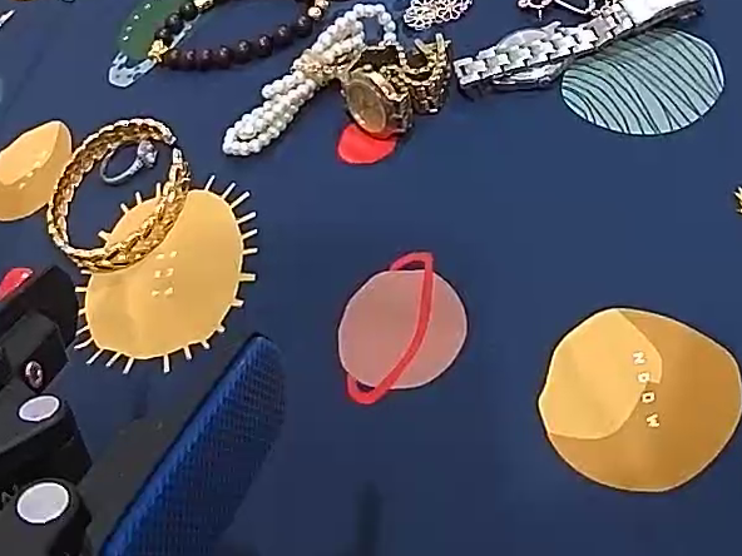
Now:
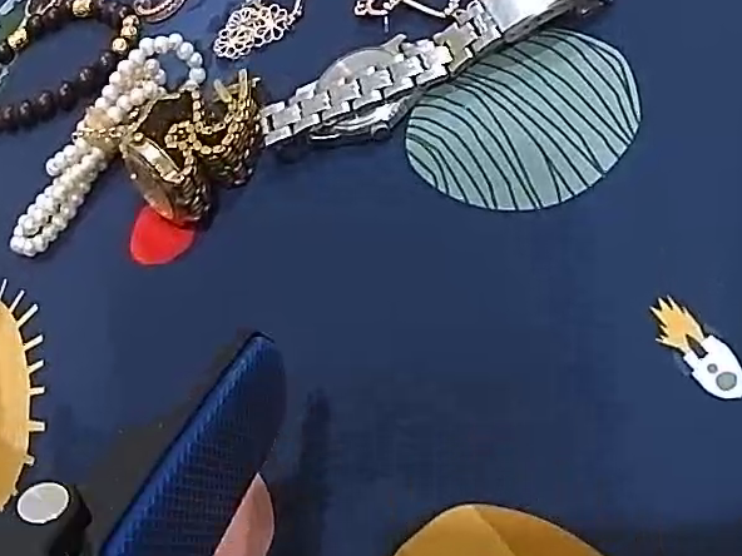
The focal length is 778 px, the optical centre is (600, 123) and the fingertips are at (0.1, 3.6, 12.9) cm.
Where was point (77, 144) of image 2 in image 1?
[294, 75]
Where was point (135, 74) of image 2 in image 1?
[346, 30]
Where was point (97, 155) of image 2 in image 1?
[309, 86]
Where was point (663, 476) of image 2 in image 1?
out of view
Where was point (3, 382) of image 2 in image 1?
[211, 248]
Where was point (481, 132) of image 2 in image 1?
[616, 86]
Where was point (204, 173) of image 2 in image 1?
[412, 99]
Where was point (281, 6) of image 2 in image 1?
out of view
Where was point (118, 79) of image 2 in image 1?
[333, 31]
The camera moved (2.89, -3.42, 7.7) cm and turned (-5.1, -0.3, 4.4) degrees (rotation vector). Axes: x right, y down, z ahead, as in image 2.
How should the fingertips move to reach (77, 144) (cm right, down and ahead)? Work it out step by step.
Same point in image 1: (294, 75)
Lens distortion: too large to triangulate
Depth by eye ≈ 15.9 cm
Right of the camera ≈ -12.8 cm
Down from the camera ≈ 0.5 cm
Offset = (right, down, depth) - fingertips = (-12.8, 0.5, 15.9) - (0.1, 3.6, 12.9) = (-12.9, -3.1, 3.0) cm
Would the fingertips close on that exact spot? no
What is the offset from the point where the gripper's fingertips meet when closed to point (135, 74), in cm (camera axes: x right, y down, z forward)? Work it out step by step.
Same point in image 1: (346, 30)
Lens distortion: too large to triangulate
Depth by eye ≈ 16.5 cm
Right of the camera ≈ -11.3 cm
Down from the camera ≈ -1.2 cm
Offset = (right, down, depth) - fingertips = (-11.3, -1.2, 16.5) - (0.1, 3.6, 12.9) = (-11.4, -4.8, 3.6) cm
Would the fingertips close on that exact spot? no
